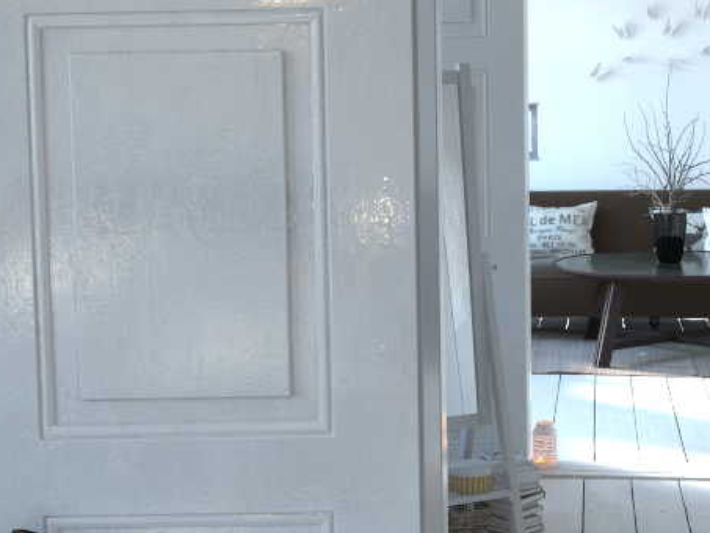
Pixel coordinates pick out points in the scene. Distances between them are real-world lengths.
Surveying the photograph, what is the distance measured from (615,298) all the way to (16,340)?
18.3ft

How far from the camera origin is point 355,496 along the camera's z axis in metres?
2.01

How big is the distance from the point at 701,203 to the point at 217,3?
7.01 m

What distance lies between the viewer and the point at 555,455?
5.20m

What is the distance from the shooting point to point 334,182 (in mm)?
1958

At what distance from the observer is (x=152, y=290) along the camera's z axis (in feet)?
6.49

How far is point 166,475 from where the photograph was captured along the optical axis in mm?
2009

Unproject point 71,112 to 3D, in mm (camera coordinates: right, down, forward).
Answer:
(-400, -218, 1954)

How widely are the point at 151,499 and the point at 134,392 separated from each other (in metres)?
0.16

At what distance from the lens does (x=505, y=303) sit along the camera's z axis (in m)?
4.97

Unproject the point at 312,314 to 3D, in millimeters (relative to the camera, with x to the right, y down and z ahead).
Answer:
(-60, 68, 1987)

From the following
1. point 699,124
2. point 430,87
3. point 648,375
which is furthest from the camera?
point 699,124

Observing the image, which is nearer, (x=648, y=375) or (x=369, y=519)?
(x=369, y=519)

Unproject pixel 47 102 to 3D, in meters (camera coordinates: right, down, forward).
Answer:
(-0.43, -0.23, 1.96)

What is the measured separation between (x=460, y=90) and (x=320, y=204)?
246 centimetres

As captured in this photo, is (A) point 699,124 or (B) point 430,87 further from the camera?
(A) point 699,124

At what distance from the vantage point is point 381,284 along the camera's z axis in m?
1.97

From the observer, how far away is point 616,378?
6961 mm

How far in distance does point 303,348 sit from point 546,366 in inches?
214

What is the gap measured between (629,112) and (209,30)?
23.5 ft

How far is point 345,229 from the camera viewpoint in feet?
6.45

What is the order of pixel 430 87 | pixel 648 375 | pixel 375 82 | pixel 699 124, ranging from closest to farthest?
pixel 375 82 < pixel 430 87 < pixel 648 375 < pixel 699 124

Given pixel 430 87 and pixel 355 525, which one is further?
pixel 430 87
